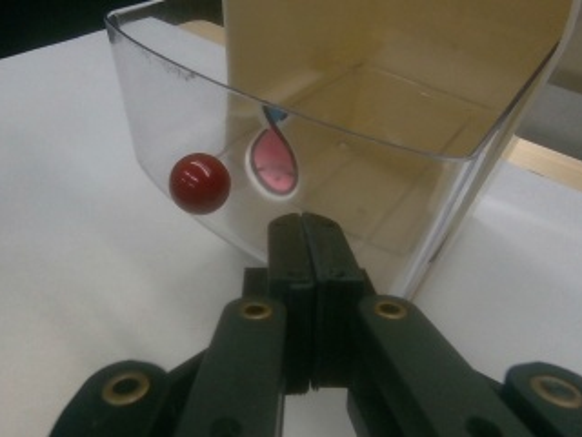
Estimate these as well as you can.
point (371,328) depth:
66mm
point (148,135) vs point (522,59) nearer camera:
Point (148,135)
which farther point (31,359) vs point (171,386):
Point (31,359)
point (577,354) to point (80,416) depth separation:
194mm
